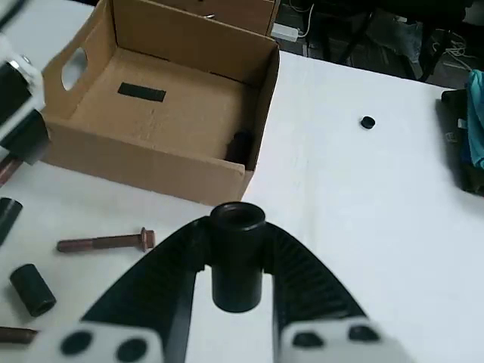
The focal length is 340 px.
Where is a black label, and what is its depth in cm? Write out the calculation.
Position in the image: (141, 92)
Opposite edges: (119, 88), (164, 97)
Size in the image = √((164 − 119)² + (97 − 88)²) = 46 px
Real size ≈ 5.0 cm
Distance from the camera = focal length × real size ÷ size in the image = 340 × 5.0 ÷ 46 = 37.0 cm
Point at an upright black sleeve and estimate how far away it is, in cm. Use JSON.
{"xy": [236, 256], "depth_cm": 12.5}
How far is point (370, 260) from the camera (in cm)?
31.7
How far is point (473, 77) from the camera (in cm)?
44.7
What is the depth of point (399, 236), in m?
0.339
